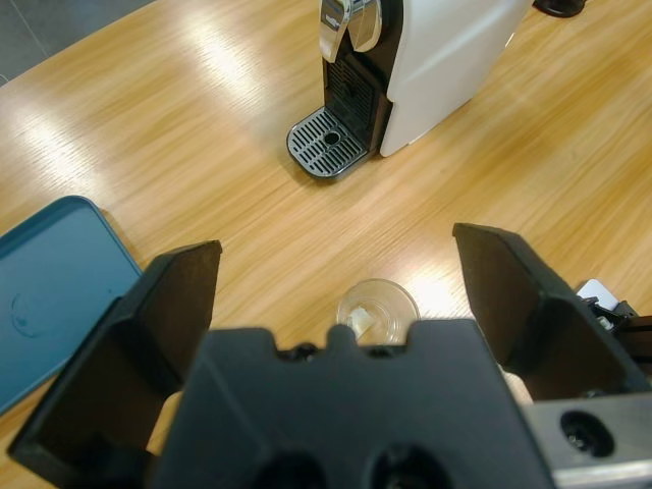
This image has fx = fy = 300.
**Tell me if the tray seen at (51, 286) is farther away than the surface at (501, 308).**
yes

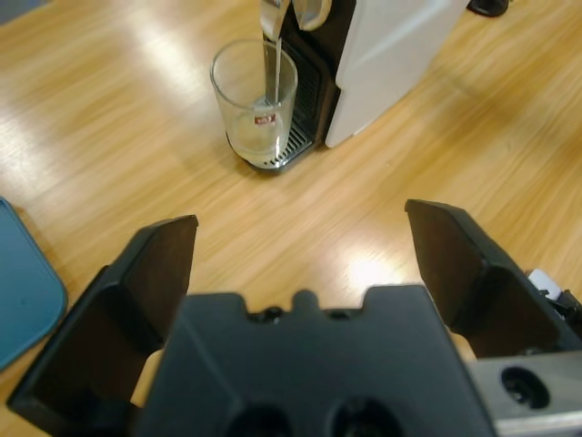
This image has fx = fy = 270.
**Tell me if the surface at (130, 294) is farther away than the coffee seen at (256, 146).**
no

